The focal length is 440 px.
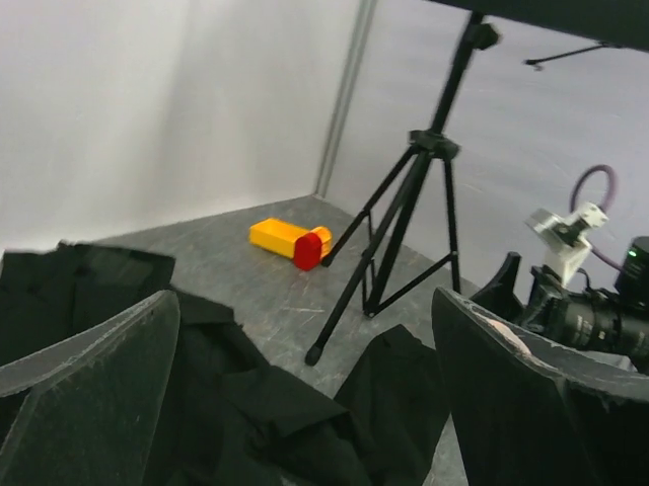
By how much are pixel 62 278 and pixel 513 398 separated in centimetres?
58.8

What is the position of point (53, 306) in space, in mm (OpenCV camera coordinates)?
(-321, 75, 503)

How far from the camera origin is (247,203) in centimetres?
95.7

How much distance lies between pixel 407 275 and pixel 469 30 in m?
0.473

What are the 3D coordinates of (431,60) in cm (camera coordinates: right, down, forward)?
(21.2, -36.5, 87.9)

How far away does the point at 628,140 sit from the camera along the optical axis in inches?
27.38

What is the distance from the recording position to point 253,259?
76.7 cm

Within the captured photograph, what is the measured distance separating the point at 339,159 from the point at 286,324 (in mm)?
547

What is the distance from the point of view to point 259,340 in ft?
1.935

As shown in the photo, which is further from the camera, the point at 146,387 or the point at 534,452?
the point at 146,387

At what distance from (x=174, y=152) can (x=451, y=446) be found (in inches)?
24.95

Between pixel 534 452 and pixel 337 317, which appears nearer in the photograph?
pixel 534 452

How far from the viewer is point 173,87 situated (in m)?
0.716

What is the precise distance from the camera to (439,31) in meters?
0.859

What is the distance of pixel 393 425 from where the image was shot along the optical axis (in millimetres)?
475

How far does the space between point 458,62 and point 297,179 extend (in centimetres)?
58.8

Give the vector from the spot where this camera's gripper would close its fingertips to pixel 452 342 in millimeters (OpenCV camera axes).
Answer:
(44, 10, -21)

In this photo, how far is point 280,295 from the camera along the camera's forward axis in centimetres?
69.2

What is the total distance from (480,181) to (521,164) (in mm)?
80

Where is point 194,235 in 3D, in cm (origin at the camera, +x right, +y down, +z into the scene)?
(-23.8, -1.4, 78.9)

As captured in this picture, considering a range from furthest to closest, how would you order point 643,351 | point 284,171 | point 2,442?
point 284,171
point 643,351
point 2,442

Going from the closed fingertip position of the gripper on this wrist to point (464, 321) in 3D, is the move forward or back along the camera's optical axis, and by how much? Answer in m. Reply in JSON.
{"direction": "back", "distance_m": 0.030}

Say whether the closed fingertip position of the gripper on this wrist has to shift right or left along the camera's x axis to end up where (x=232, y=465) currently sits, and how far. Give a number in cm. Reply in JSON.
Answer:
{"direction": "left", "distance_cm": 6.9}

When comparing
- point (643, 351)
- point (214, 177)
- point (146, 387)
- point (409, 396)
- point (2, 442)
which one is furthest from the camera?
point (214, 177)

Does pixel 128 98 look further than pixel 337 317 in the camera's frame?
Yes

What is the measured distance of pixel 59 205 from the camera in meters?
0.661

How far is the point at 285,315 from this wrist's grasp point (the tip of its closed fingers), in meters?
0.511
